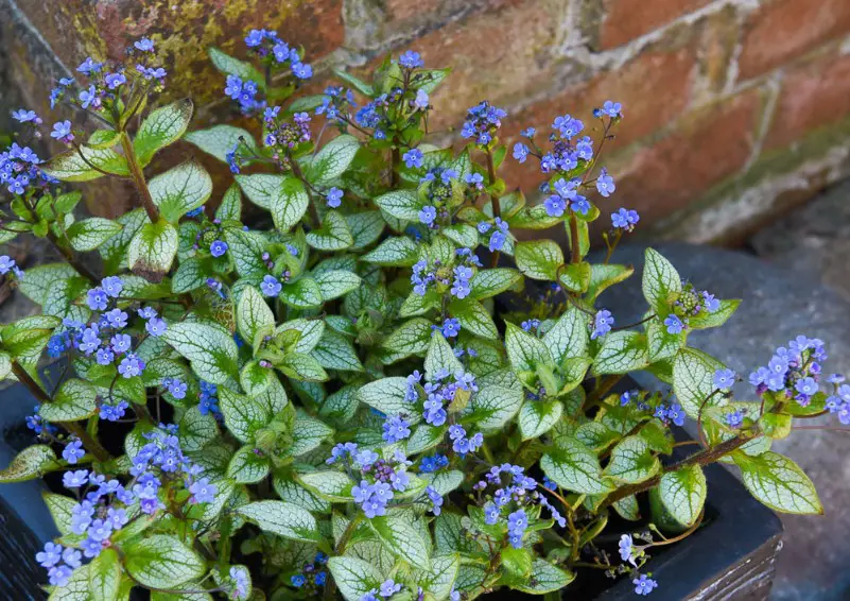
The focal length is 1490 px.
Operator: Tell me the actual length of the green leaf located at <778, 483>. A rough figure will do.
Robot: 6 cm.
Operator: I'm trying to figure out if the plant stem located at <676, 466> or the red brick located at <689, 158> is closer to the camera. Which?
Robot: The plant stem.
